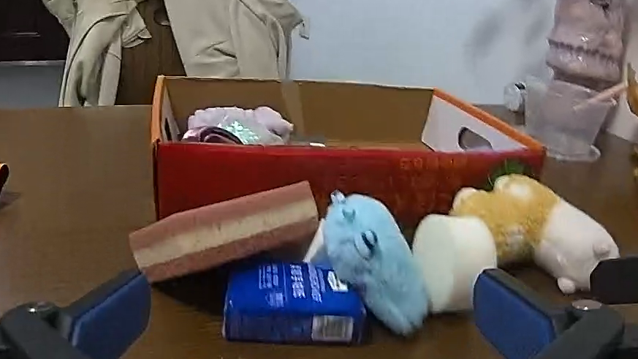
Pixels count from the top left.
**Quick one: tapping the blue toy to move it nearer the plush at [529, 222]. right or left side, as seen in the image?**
left

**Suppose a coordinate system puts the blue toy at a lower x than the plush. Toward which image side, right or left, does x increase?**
right

